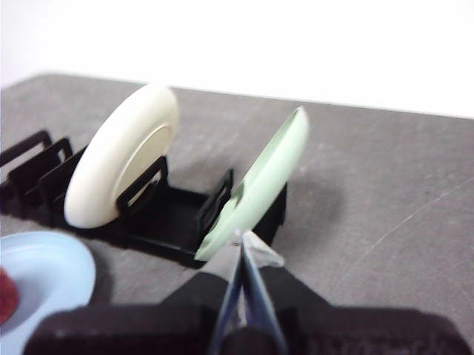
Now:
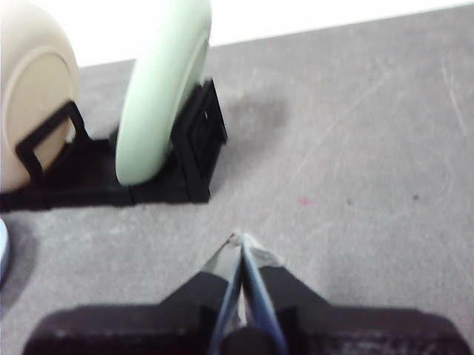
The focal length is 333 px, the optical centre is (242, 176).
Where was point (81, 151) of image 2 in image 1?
[160, 198]
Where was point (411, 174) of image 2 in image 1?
hidden
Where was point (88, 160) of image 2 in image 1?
[162, 205]
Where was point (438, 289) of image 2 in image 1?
out of view
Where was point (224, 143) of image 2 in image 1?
[282, 224]
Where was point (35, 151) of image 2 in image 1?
[129, 202]
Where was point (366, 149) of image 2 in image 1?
[408, 277]
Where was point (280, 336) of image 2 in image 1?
on the gripper
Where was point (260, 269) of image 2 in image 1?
on the gripper
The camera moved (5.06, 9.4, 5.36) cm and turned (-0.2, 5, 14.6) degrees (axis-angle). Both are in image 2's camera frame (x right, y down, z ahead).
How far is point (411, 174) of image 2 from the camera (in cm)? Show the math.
In image 1: hidden, so can't triangulate
Depth by eye: about 29.9 cm
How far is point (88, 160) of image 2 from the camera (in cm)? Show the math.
In image 1: (162, 205)
Lens distortion: small
With the camera's turn undone = (162, 205) rotated by (0.2, -5, -14.6) degrees = (141, 228)
Parallax in y = 228 - 160 = 68 px
Pixels from centre = 228 - 176 = 52 px
Depth = (focal length * move down - pixels from centre * move ahead) / parallax = (333 * 9.4 - 52 * 5.36) / 68 = (3130.2 - 278.72) / 68 = 2851.48 / 68 = 41.9 cm
